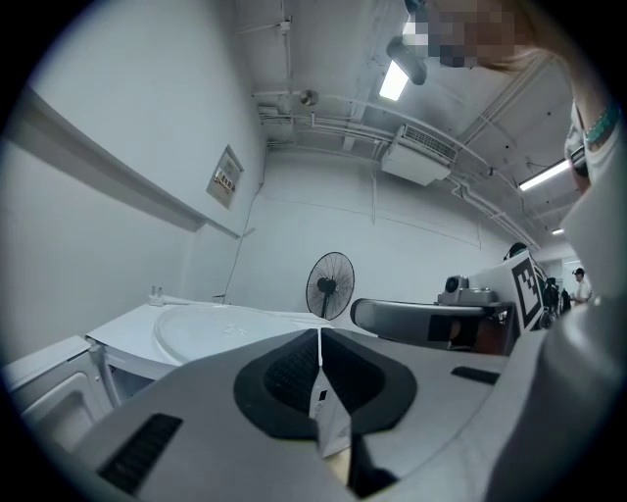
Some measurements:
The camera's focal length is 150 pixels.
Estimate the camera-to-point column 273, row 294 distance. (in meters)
1.75
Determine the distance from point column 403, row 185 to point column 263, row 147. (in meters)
2.24
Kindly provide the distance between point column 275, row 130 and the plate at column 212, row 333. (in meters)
2.45
